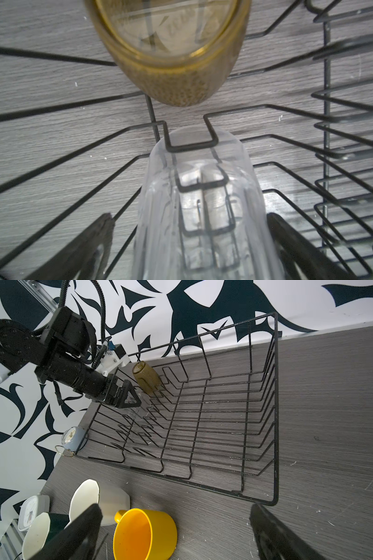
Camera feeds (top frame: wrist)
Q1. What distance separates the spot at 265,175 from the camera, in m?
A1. 0.169 m

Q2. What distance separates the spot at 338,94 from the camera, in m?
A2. 0.149 m

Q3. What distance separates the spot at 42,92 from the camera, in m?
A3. 0.148 m

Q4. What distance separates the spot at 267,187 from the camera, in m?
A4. 0.173 m

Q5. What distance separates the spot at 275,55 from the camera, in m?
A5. 0.139 m

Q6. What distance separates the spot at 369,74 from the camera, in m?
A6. 0.145 m

